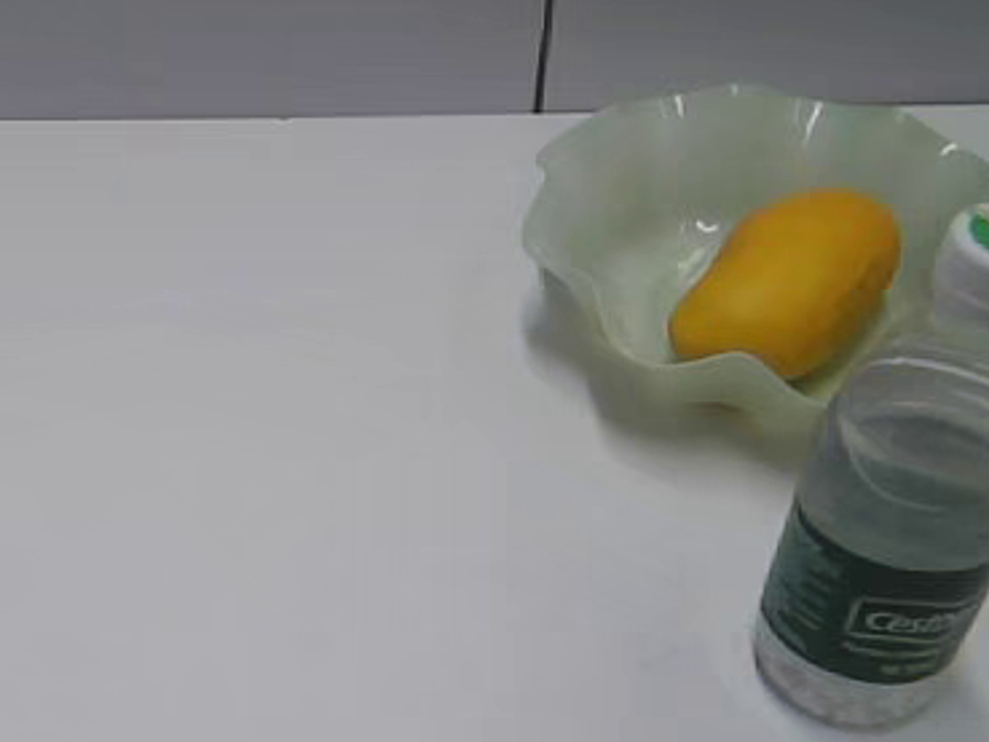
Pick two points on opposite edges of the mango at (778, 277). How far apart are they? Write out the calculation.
Real size ≈ 6.4 cm
Edge pixels: (727, 239), (856, 335)
Size in pixels = √((856 - 727)² + (335 - 239)²) = 161 px
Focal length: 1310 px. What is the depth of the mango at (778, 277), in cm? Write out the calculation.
Distance = focal length × real size / size in pixels = 1310 × 6.4 / 161 = 52.1 cm
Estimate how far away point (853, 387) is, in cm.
36.0
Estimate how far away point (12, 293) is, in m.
0.589
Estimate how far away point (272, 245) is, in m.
0.615
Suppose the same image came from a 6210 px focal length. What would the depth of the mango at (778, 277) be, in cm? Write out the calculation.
Distance = focal length × real size / size in pixels = 6210 × 6.4 / 161 = 246.9 cm
